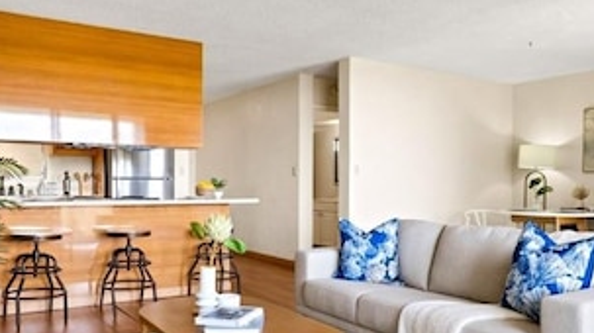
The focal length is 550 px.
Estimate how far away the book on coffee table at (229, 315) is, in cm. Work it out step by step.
Edge pixels: (196, 316), (263, 316)
Real span ≈ 28.5 cm
Apparent span = 263 - 196 = 67 px
Distance from the camera = focal length * real span / apparent span = 550 * 28.5 / 67 = 234.0 cm
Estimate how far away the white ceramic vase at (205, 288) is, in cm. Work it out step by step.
Edge pixels: (208, 265), (202, 311)
Real span ≈ 21.5 cm
Apparent span = sqrt((208 - 202)^2 + (311 - 265)^2) = 46 px
Distance from the camera = focal length * real span / apparent span = 550 * 21.5 / 46 = 257.1 cm
